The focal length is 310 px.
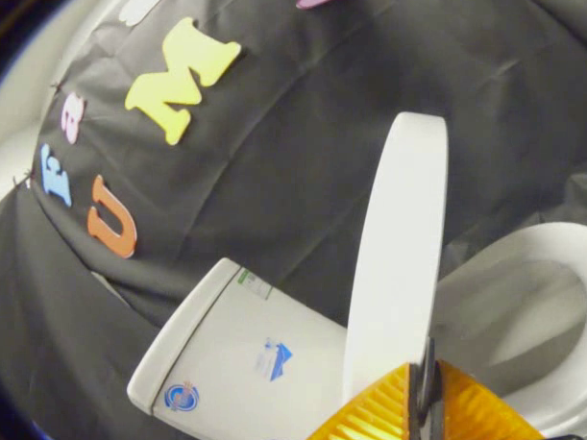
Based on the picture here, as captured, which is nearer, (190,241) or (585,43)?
(585,43)

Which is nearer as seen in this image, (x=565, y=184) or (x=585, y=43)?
(x=585, y=43)

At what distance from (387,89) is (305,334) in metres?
0.737

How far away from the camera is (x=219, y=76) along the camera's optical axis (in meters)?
0.857

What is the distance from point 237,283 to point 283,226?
20.15 inches

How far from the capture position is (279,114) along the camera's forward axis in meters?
0.886

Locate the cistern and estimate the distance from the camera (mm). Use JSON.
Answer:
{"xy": [247, 353], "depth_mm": 448}

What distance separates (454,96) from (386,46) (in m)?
0.261

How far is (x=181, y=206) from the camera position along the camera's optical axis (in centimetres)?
112.4

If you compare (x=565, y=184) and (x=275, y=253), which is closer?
(x=565, y=184)

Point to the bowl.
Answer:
[515,324]

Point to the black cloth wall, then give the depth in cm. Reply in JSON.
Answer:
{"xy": [395, 55], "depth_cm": 72.1}

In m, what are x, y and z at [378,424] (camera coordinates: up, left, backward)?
(-0.080, -0.021, -0.082)

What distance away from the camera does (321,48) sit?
0.762 metres

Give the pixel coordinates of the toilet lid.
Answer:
(397, 257)

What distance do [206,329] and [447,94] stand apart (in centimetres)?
85.5

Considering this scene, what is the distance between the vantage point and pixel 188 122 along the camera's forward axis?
955 mm

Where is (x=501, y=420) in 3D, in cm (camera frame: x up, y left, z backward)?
(-7.8, -5.9, -6.4)

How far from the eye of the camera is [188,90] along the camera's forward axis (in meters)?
0.897

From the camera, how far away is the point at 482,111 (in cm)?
69.9

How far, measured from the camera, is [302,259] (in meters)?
1.114
